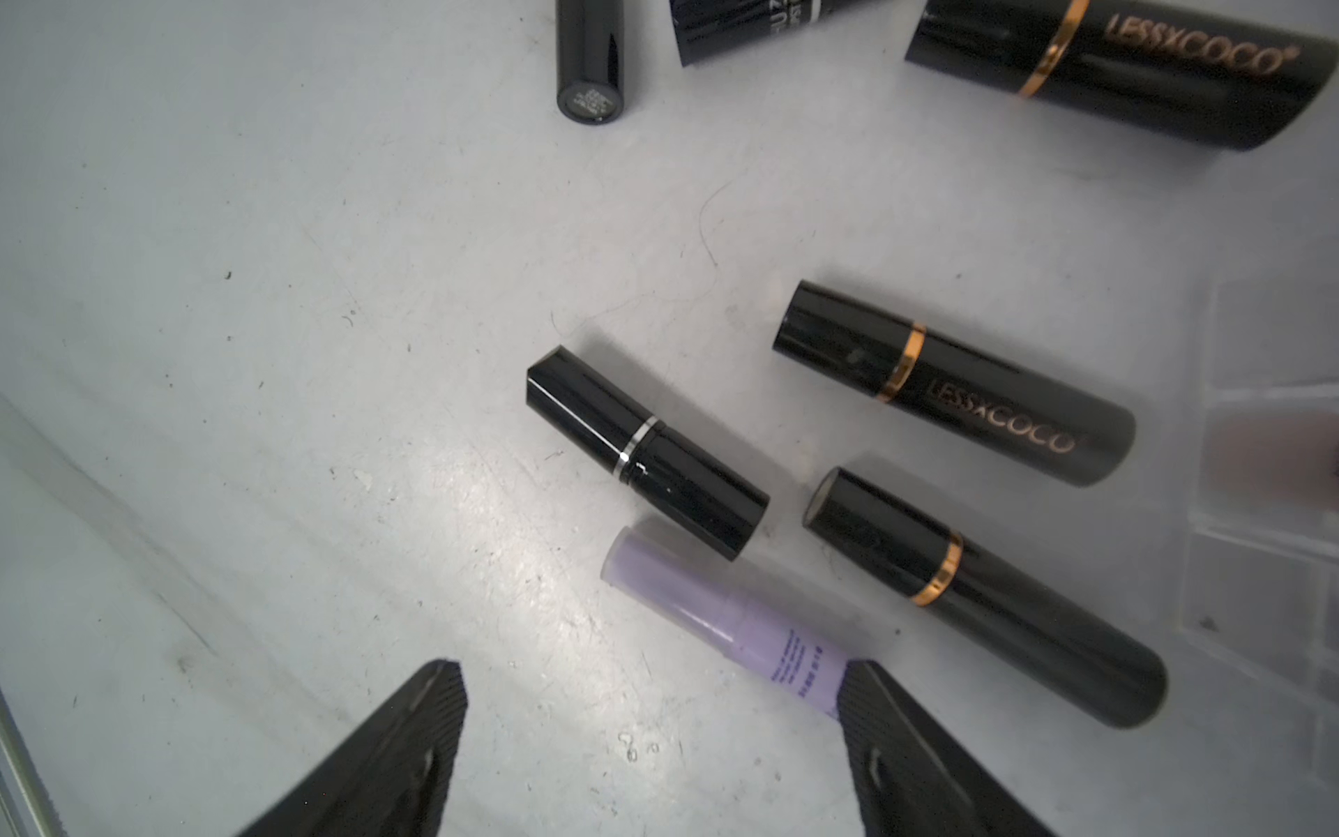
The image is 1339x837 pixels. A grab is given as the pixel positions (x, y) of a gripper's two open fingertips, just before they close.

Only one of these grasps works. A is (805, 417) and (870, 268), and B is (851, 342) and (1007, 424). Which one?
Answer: A

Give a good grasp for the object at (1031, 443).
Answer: [[888, 459], [964, 301]]

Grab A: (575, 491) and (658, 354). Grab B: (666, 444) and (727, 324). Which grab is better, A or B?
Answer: A

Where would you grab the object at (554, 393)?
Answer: [[608, 508], [683, 383]]

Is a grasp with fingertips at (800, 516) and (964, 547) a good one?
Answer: No

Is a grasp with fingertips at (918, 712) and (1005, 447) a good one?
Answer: No

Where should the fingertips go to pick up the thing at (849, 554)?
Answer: [[912, 650], [1004, 506]]

